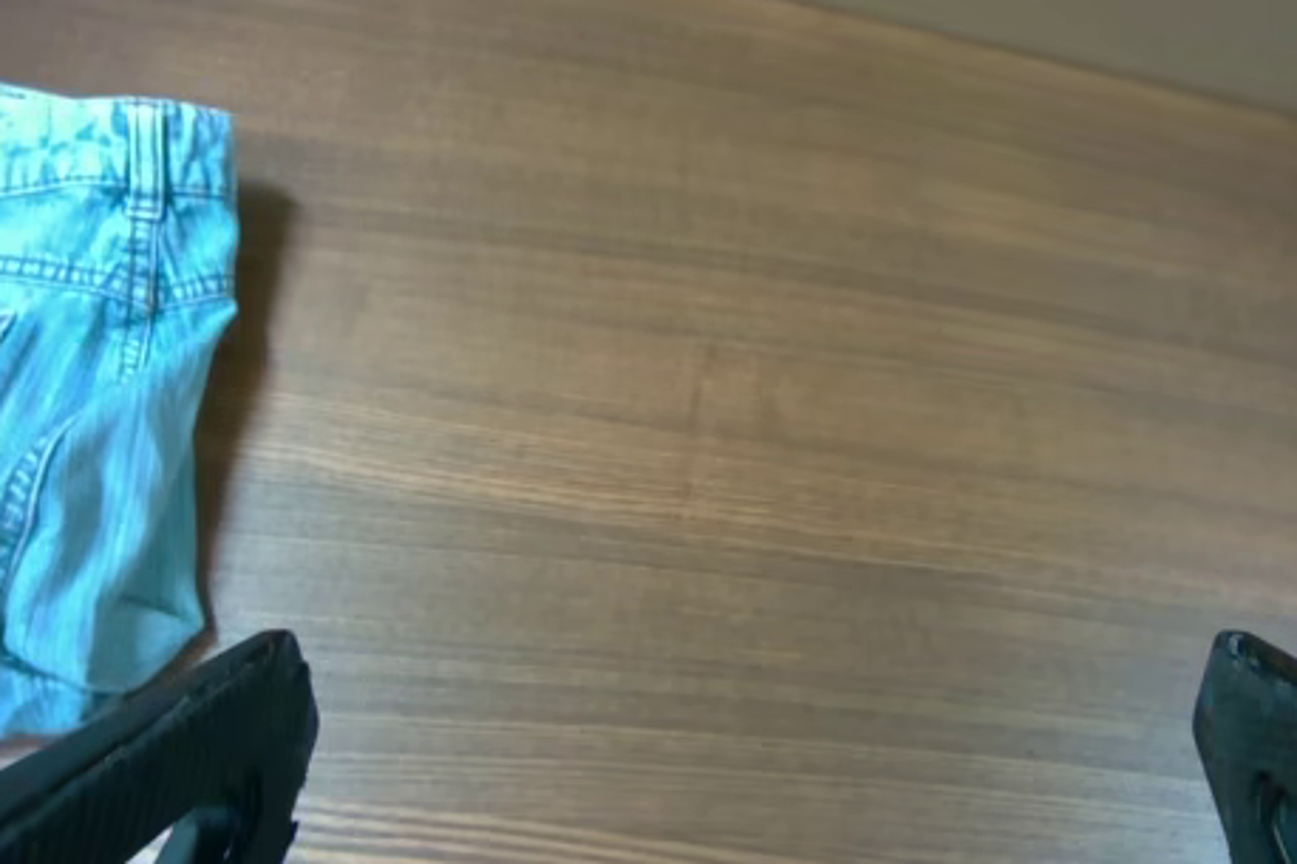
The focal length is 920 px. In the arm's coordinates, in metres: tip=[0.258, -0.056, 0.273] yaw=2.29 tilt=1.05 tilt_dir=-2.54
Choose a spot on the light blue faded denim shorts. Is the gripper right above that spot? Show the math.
Light blue faded denim shorts: at (46, 228)
Spot straight below the gripper: below the picture
Error right in the picture: about -0.243 m
Error up in the picture: about 0.216 m
Picture right, in the arm's axes = (cos(yaw), sin(yaw)) = (cos(2.29), sin(2.29)) = (-0.659, 0.752)
Picture up, in the arm's axes = (-sin(yaw), cos(yaw)) = (-0.752, -0.659)
Move = error right * picture right + error up * picture up = -0.243 * (-0.659, 0.752) + 0.216 * (-0.752, -0.659) = (-0.002, -0.325) m
New position = tip + move = (0.258, -0.056) + (-0.002, -0.325) = (0.256, -0.381) m
Length of the move = sqrt((-0.002)^2 + (-0.325)^2) = 0.325 m
Lined up (within 0.02 m)? 0.325 >= 0.02, so no
